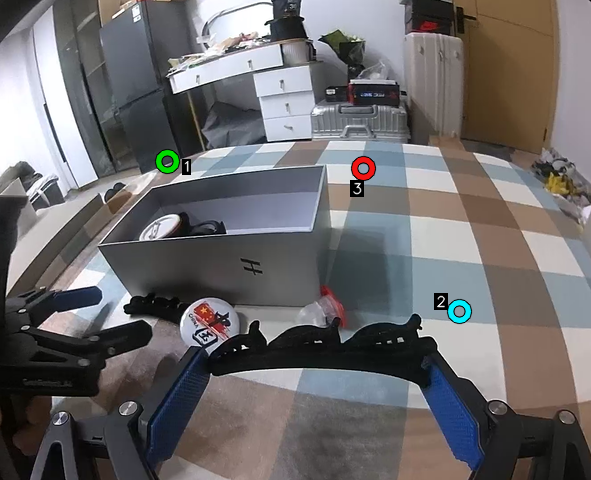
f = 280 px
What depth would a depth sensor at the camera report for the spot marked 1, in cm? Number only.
190.7
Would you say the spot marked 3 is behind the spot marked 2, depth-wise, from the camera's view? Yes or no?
Yes.
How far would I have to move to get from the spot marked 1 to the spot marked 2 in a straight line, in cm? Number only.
217.3
